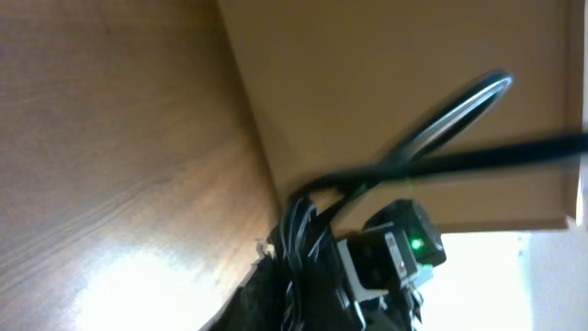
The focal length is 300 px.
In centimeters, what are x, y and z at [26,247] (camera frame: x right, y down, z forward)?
(-29.9, 9.1, 32.9)

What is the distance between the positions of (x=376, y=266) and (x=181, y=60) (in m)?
0.586

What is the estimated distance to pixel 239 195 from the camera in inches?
30.23

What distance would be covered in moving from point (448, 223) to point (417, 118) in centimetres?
33.7

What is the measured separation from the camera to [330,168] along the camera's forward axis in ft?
3.009

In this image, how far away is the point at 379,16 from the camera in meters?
0.740

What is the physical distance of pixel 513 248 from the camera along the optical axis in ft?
5.976

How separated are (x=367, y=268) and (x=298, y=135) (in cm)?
69.8

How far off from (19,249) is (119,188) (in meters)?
0.142

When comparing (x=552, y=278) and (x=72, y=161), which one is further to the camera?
(x=552, y=278)

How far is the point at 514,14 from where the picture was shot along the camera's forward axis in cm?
66.5

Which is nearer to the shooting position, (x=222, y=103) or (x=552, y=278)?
(x=222, y=103)

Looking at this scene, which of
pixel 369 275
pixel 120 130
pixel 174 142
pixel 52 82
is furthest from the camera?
pixel 174 142

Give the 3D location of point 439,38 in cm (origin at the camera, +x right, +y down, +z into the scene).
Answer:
(35.3, -31.1, 72.0)

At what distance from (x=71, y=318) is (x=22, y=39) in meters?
0.342

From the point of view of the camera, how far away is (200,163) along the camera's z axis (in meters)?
0.637

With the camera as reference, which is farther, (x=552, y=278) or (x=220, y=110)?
(x=552, y=278)

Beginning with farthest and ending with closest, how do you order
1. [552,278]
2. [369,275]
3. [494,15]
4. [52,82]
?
[552,278]
[494,15]
[52,82]
[369,275]

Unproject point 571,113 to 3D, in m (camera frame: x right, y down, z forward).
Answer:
(0.657, -0.125, 0.700)

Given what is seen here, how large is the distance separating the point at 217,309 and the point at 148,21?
58.5 cm

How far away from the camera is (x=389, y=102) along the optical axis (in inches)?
31.72

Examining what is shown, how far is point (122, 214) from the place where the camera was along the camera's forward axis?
446mm

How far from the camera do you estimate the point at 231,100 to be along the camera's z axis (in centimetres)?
79.9
